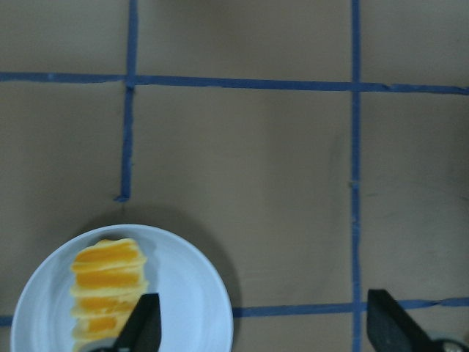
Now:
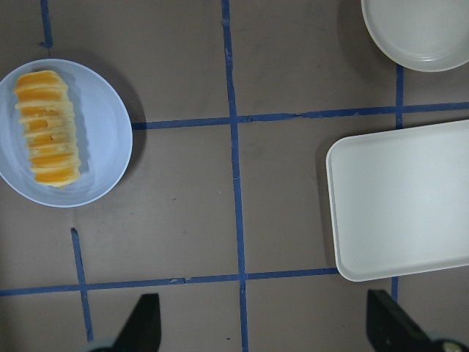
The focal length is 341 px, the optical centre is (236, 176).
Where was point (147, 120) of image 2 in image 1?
[244, 305]
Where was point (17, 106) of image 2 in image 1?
[74, 293]
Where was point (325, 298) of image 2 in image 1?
out of view
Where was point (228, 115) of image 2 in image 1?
[350, 300]
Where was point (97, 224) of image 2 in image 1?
out of view
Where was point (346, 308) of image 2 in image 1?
out of view
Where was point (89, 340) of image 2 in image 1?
out of view
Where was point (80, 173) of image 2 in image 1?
out of view
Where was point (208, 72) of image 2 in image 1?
[329, 245]
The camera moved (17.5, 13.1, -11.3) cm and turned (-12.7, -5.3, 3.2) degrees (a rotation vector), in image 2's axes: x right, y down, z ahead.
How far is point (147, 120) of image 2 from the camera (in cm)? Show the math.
Same point in image 1: (244, 305)
Lens distortion: small
Without the rotation = (244, 305) rotated by (12.7, 5.3, -3.2) degrees = (279, 223)
Parallax in x = 279 - 147 = 132 px
Pixels from centre = 279 - 236 = 43 px
Depth = (focal length * move right - pixels from centre * move ahead) / parallax = (341 * 17.5 - 43 * (-11.3)) / 132 = (5967.5 - (-485.9)) / 132 = 6453.4 / 132 = 48.9 cm
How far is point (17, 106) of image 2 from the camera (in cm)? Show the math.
Same point in image 1: (74, 293)
Lens distortion: small
Without the rotation = (74, 293) rotated by (12.7, 5.3, -3.2) degrees = (122, 218)
Parallax in y = 218 - 106 = 112 px
Pixels from centre = 218 - 176 = 42 px
Depth = (focal length * move down - pixels from centre * move ahead) / parallax = (341 * 13.1 - 42 * (-11.3)) / 112 = (4467.1 - (-474.6)) / 112 = 4941.7 / 112 = 44.1 cm
